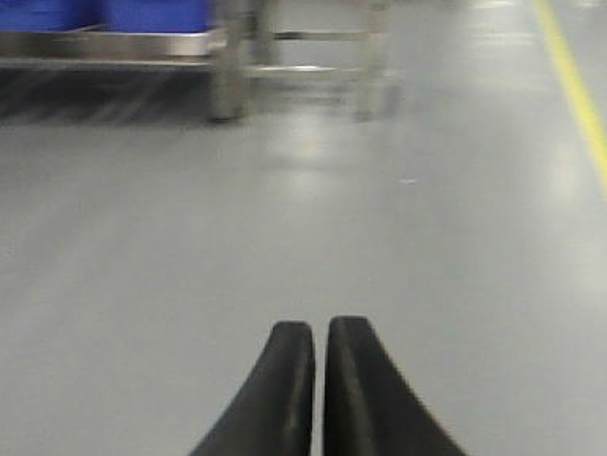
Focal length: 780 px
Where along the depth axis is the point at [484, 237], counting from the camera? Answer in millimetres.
About 2049 mm.
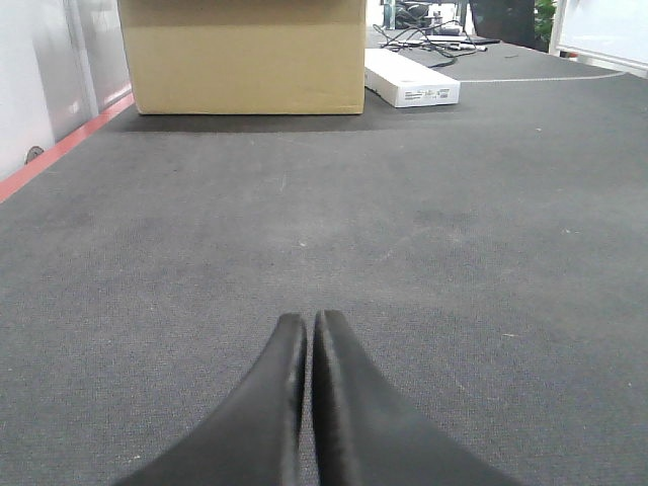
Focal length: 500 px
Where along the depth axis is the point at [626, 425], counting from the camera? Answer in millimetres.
About 297 mm.
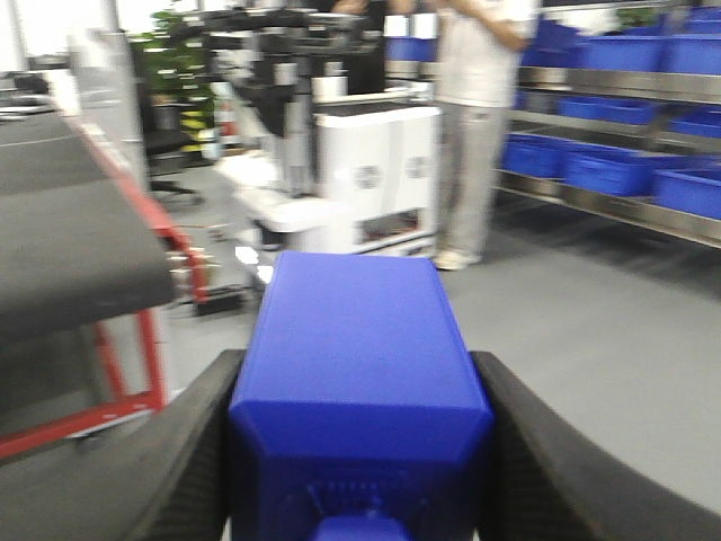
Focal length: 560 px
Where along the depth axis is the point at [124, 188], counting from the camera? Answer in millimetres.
About 1277 mm.
